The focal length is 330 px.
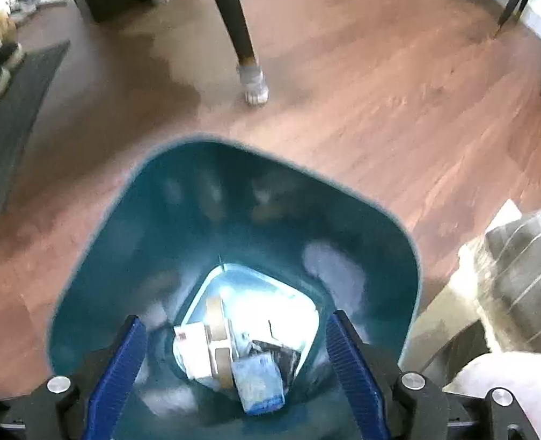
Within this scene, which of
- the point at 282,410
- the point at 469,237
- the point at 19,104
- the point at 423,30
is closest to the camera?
the point at 282,410

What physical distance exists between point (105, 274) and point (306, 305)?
0.996 ft

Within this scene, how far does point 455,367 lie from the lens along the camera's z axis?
31.6 cm

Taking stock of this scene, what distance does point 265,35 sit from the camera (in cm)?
71.8

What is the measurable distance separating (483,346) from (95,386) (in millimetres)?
407

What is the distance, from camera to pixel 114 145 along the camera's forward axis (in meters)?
0.579

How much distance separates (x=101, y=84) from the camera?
2.132 ft

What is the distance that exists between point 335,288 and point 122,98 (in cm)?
57.9

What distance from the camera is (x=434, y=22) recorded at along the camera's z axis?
2.627 ft

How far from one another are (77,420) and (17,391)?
563mm

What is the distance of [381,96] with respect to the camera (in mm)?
645

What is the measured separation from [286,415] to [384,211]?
0.984ft

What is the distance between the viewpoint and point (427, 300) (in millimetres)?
479

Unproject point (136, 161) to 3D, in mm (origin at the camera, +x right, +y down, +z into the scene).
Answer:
(-244, -109, 564)

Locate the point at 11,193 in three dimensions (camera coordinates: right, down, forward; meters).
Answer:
(-0.540, -0.062, 0.535)

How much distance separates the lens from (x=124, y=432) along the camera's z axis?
0.172 m

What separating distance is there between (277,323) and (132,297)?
22.4cm

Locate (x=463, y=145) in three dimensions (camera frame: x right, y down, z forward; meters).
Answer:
(0.417, -0.159, 0.606)

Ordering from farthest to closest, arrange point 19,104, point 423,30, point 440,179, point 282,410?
point 423,30
point 19,104
point 440,179
point 282,410

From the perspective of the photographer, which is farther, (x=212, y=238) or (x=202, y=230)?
(x=212, y=238)

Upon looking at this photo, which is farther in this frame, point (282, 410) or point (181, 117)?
point (181, 117)

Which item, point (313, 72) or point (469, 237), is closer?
point (469, 237)

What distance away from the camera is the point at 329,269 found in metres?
0.366
